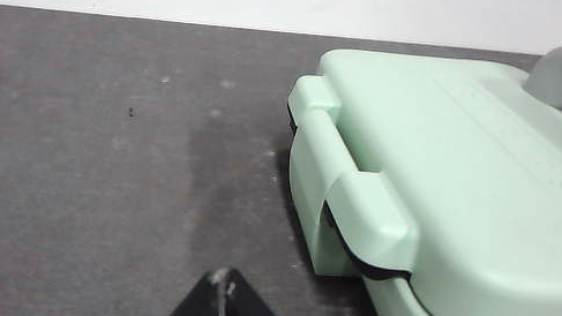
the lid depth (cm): 23.7
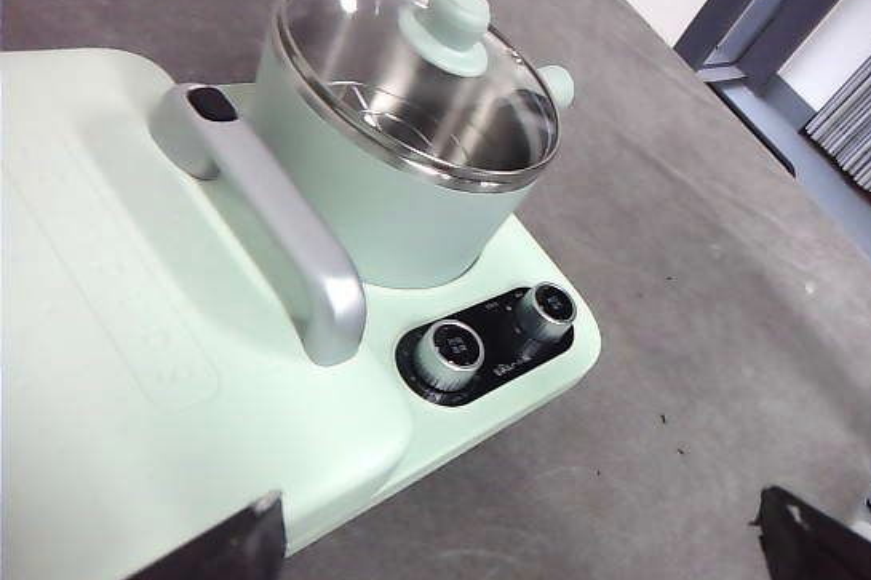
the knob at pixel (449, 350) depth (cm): 37.1
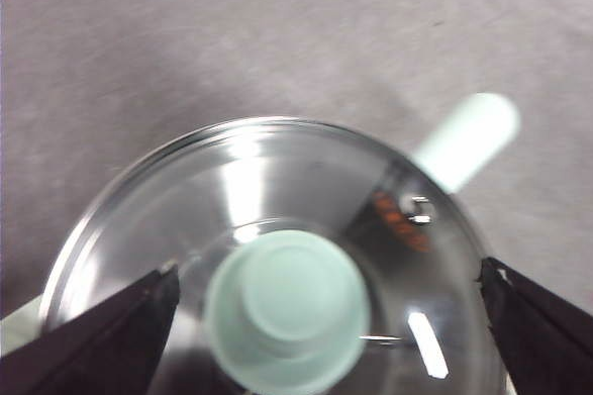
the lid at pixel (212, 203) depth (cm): 20.8
